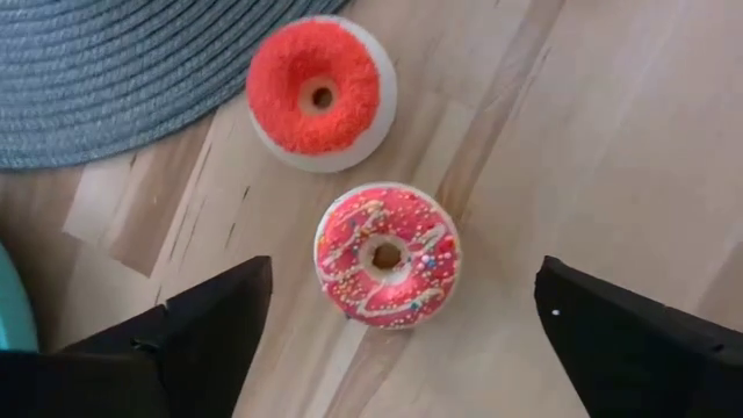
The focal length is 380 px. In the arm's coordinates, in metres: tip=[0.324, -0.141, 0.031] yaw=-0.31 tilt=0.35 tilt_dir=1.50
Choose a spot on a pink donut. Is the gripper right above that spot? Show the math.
Pink donut: pixel (388, 253)
Going straight down, the gripper lands at: (409, 271)
Offset right in the picture ~ -0.008 m
Offset up in the picture ~ 0.005 m
Picture right, in the arm's axes = (cos(yaw), sin(yaw)) = (cos(-0.31), sin(-0.31)) = (0.952, -0.305)
Picture up, in the arm's axes = (-sin(yaw), cos(yaw)) = (0.305, 0.952)
Move = offset right * picture right + offset up * picture up = -0.008 * (0.952, -0.305) + 0.005 * (0.305, 0.952) = (-0.006, 0.007) m
Target = tip + move = (0.324, -0.141) + (-0.006, 0.007) = (0.318, -0.134) m
Distance to move = sqrt((-0.006)**2 + 0.007**2) = 0.009 m
Lined up (within 0.02 m)? 0.009 < 0.02, so yes
